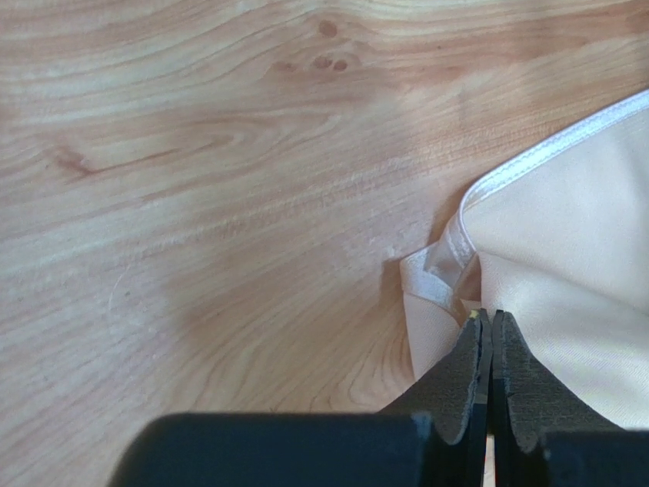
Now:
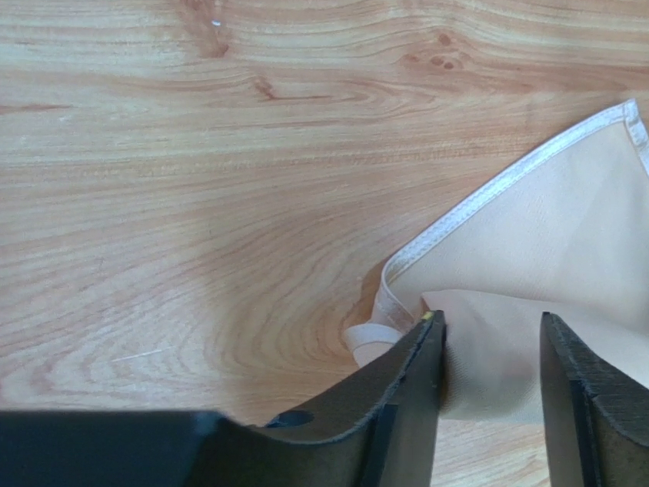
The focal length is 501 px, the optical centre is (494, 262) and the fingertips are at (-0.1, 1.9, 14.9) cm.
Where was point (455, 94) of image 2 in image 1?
[357, 104]
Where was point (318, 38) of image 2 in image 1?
[136, 68]
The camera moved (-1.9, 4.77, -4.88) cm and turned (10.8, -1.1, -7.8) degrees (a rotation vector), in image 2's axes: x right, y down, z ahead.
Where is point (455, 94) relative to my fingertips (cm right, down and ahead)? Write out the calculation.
Same point in image 1: (357, 104)
Lens distortion: small
With the camera's turn undone = (357, 104) rotated by (-10.8, 1.1, 7.8) degrees = (388, 188)
Shift in y = 188 - 94 = 94 px
Pixels from centre = 188 - 262 = -74 px
Depth = (focal length * move down - pixels from centre * move ahead) / shift = (501 * 4.77 - (-74) * (-4.88)) / 94 = (2389.77 - 361.12) / 94 = 2028.65 / 94 = 21.6 cm
Right of the camera = (x - centre x) * depth / focal length = (455 - 494) * 21.6 / 501 = -1.7 cm
Down from the camera = (y - centre y) * depth / focal length = (94 - 262) * 21.6 / 501 = -7.2 cm
Offset = (right, down, depth) - fingertips = (-1.7, -7.2, 21.6) - (-0.1, 1.9, 14.9) = (-1.6, -9.1, 6.7) cm
If I closed now, would that point be between the fingertips? no
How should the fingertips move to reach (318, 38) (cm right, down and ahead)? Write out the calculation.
Same point in image 1: (136, 68)
Lens distortion: small
With the camera's turn undone = (136, 68) rotated by (-10.8, 1.1, 7.8) degrees = (192, 130)
Shift in x = 192 - 318 = -126 px
Pixels from centre = 192 - 494 = -302 px
Depth = (focal length * move right - pixels from centre * move ahead) / shift = (501 * (-1.9) - (-302) * (-4.88)) / (-126) = (-951.9 - 1473.76) / (-126) = -2425.66 / (-126) = 19.3 cm
Right of the camera = (x - centre x) * depth / focal length = (318 - 494) * 19.3 / 501 = -6.8 cm
Down from the camera = (y - centre y) * depth / focal length = (38 - 262) * 19.3 / 501 = -8.6 cm
Offset = (right, down, depth) - fingertips = (-6.8, -8.6, 19.3) - (-0.1, 1.9, 14.9) = (-6.7, -10.5, 4.4) cm
If I closed now, would that point be between the fingertips? no
